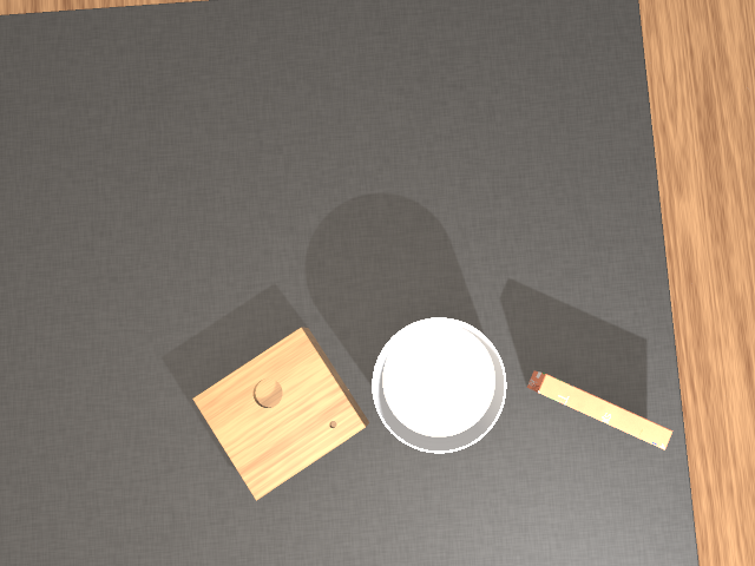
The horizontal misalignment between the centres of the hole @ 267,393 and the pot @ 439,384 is 181 millimetres.
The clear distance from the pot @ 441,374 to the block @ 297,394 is 25 millimetres.
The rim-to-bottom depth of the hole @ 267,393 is 10 millimetres.
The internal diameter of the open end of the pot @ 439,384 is 126 millimetres.
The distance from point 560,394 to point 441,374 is 143 millimetres.
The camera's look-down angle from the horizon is 83 degrees.
